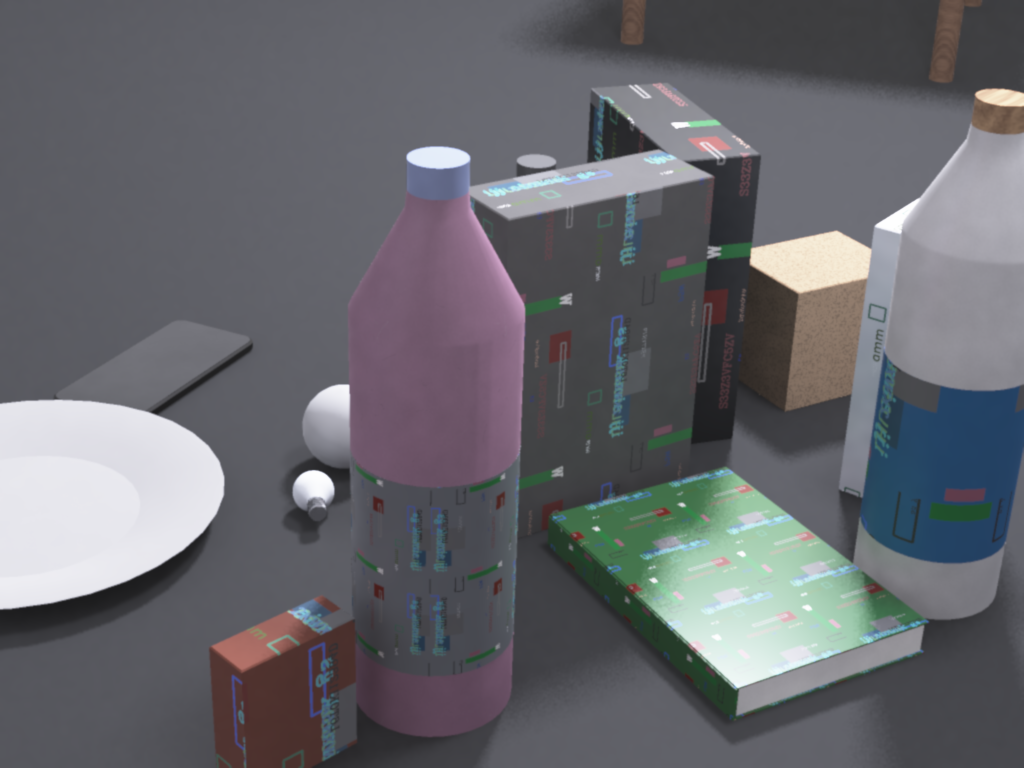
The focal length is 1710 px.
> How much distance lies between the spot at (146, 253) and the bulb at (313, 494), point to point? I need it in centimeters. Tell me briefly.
They're about 47.4 centimeters apart.
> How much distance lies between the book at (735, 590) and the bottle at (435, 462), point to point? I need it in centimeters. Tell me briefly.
They're about 25.5 centimeters apart.
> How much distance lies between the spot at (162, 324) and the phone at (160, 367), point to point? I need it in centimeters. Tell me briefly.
They're about 9.4 centimeters apart.
